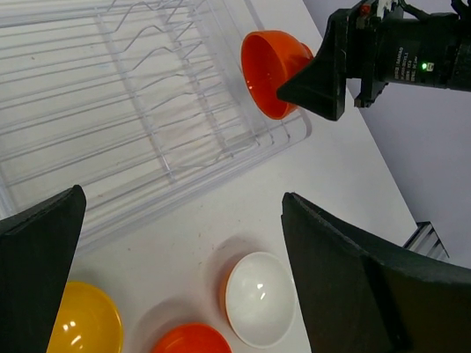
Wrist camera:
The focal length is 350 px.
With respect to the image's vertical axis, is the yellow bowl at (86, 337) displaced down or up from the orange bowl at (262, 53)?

Down

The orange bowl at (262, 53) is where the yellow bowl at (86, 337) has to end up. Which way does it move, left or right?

Right

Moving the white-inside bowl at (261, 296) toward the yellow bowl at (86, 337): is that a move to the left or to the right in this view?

Left

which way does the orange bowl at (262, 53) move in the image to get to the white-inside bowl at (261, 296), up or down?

Down

